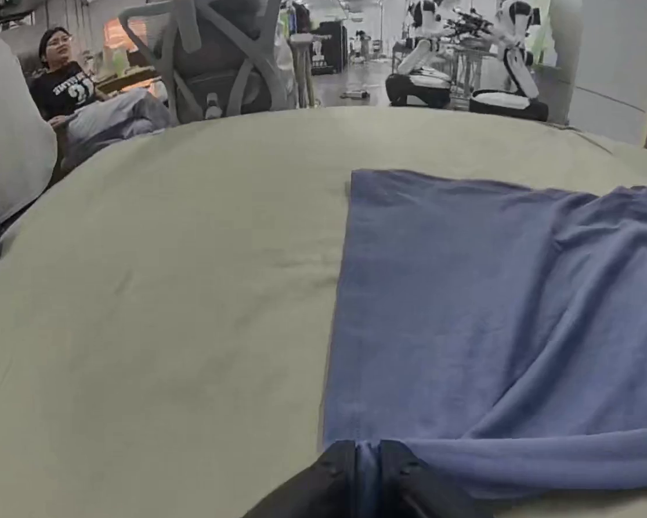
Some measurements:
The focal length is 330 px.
* **the point at [268, 30] depth:** 89.2 cm
* **the point at [163, 472] depth:** 15.5 cm
* **foreground pick, the point at [263, 108] vs the point at [165, 208]:** The point at [165, 208]
* **the point at [163, 472] to the point at [268, 30] straight line:** 112.4 cm
